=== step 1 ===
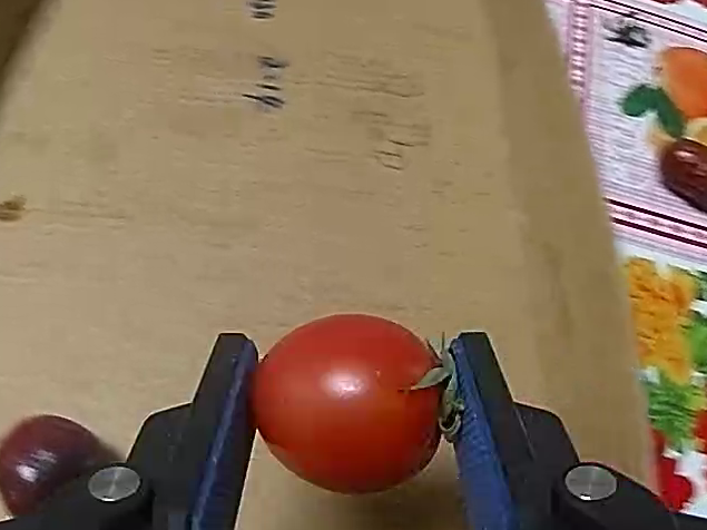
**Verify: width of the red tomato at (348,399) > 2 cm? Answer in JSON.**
{"value": true}

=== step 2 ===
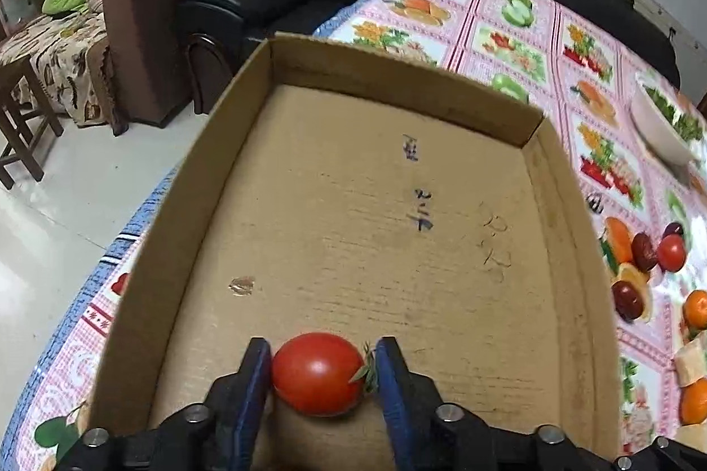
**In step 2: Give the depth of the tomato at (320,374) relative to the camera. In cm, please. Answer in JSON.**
{"value_cm": 10.1}

